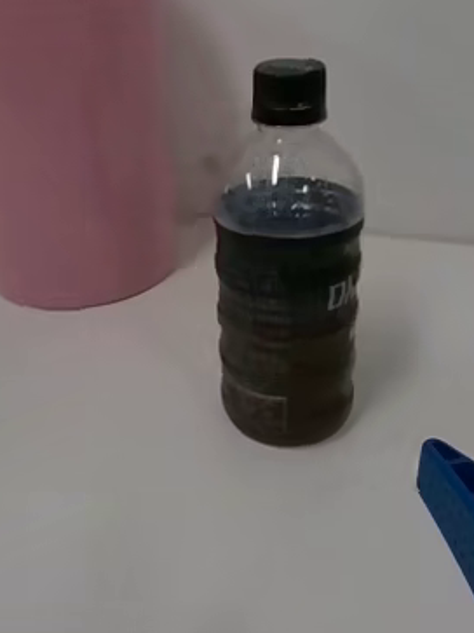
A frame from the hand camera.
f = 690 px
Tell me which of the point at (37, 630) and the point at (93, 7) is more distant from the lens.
point at (93, 7)
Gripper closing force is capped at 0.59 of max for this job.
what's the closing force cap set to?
0.59 of max
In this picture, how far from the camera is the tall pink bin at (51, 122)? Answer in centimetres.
39.6
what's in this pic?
A clear plastic bottle of dark liquid with a black cap stands on a white surface, with a pink cylindrical object behind it and a blue piece at the right edge.
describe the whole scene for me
A capped bottle of dark liquid stands on a white surface in front of a pale wall. A large pink rounded object is cut off at the upper left. A blue part, likely a gripper finger, pokes in from the lower right.
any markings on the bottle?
Yes, there's pale lettering on its right side, partly turned out of view.
